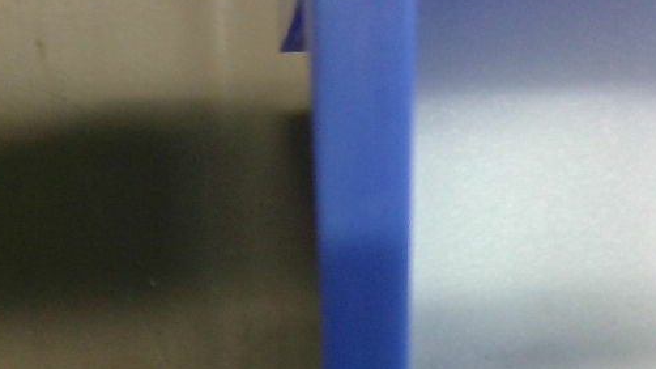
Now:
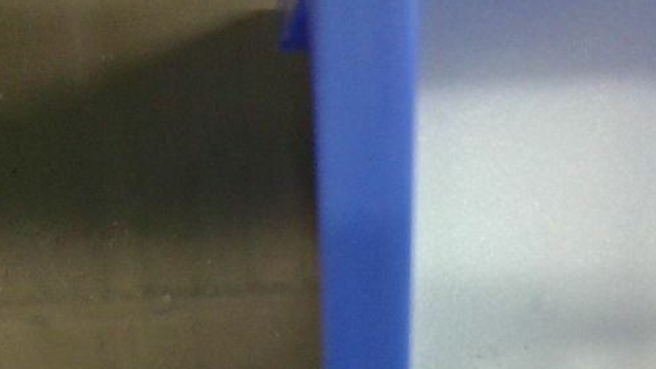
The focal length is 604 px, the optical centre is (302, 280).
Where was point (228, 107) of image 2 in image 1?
[297, 270]
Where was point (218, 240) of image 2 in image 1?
[289, 364]
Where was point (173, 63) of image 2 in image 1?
[259, 242]
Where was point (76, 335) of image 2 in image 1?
out of view
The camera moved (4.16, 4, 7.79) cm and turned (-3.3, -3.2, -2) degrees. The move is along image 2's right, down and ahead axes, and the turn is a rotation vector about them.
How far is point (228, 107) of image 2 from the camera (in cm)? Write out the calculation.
Match in image 1: (297, 270)
Lens distortion: small
With the camera's turn undone = (297, 270) rotated by (3.3, 3.2, 2) degrees = (332, 236)
Parallax in y = 236 − 107 = 129 px
Pixels from centre = 236 − 280 = -44 px
Depth = (focal length × move down − pixels from centre × move ahead) ÷ parallax = (604 × 4 − (-44) × 7.79) ÷ 129 = (2416 − (-342.76)) ÷ 129 = 2758.76 ÷ 129 = 21.4 cm
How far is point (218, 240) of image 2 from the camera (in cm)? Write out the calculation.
Match in image 1: (289, 364)
Lens distortion: small
With the camera's turn undone = (289, 364) rotated by (3.3, 3.2, 2) degrees = (320, 329)
Parallax in x = 320 − 218 = 102 px
Pixels from centre = 320 − 302 = 18 px
Depth = (focal length × move right − pixels from centre × move ahead) ÷ parallax = (604 × 4.16 − 18 × 7.79) ÷ 102 = (2512.64 − 140.22) ÷ 102 = 2372.42 ÷ 102 = 23.3 cm
